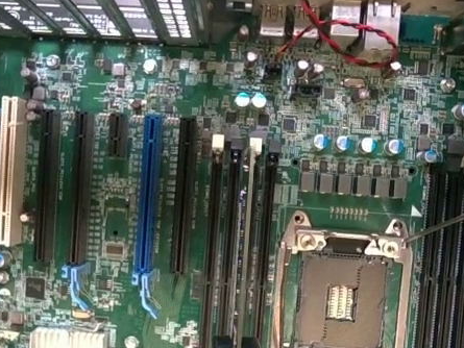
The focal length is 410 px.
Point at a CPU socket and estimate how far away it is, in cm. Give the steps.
Position in the image: (340, 294)
Opposite edges: (274, 298), (408, 310)
Apparent span = sqrt((408 - 274)**2 + (310 - 298)**2) = 135 px
True span ~ 7.8 cm
Depth = focal length * true span / apparent span = 410 * 7.8 / 135 = 23.7 cm
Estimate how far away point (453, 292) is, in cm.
23.3
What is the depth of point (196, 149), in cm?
24.1
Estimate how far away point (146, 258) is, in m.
0.236
